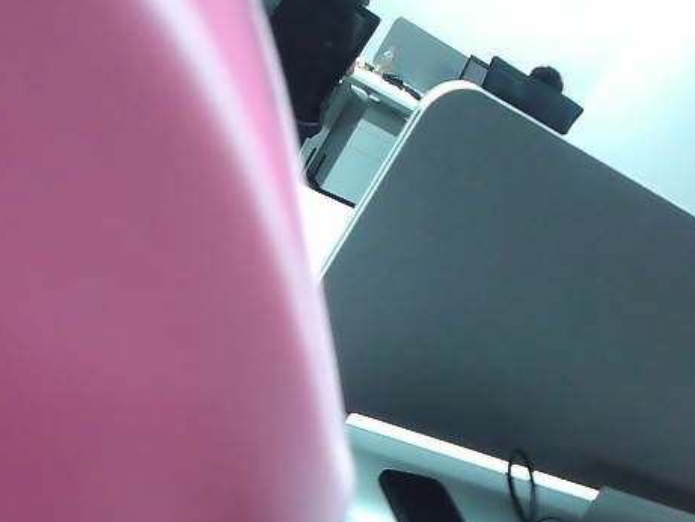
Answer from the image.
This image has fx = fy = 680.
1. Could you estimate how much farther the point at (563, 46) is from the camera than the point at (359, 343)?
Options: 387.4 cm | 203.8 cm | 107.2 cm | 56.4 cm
387.4 cm
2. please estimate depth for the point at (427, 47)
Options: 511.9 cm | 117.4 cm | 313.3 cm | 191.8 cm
511.9 cm
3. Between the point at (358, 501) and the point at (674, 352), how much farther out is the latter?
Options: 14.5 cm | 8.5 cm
14.5 cm
